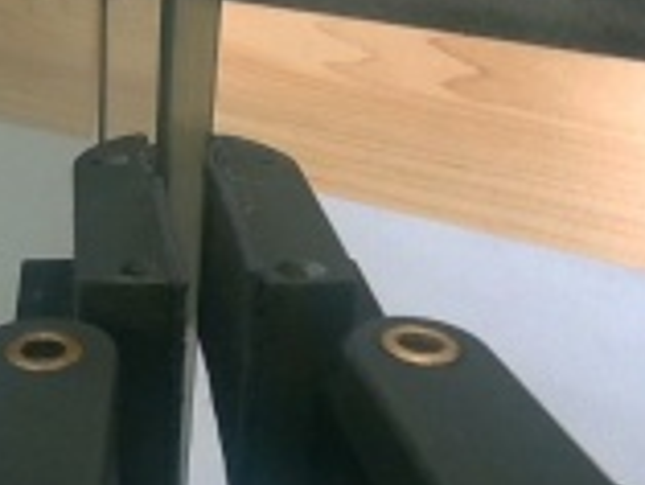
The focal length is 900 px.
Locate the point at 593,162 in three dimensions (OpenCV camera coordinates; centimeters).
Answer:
(7.6, -2.3, 28.4)

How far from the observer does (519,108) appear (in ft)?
0.98

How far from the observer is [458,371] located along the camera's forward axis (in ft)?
0.23

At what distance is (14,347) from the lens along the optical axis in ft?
0.22

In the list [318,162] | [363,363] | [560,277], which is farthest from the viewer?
[318,162]

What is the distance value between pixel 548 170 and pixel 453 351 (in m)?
0.22

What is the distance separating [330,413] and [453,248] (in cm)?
16.3

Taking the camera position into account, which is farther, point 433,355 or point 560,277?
point 560,277

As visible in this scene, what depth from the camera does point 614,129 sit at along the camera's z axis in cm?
29.3

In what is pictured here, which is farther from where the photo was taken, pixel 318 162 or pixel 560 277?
pixel 318 162

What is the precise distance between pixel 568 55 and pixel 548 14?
3.838 feet

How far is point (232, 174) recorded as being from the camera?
0.315 feet

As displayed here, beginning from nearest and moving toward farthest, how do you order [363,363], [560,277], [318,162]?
[363,363] → [560,277] → [318,162]

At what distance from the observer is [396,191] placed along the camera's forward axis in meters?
0.28

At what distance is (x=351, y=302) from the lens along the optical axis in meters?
0.08

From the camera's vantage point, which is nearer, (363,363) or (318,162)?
(363,363)

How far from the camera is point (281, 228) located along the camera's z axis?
8.6cm

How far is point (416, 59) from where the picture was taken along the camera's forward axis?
316mm

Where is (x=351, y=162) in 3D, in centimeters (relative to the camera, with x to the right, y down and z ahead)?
(0.8, -2.5, 28.7)

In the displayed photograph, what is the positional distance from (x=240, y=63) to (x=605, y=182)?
0.405ft

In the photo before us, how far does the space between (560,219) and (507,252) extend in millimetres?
42

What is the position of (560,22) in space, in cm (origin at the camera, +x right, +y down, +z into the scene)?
(33.5, -32.1, 141.0)
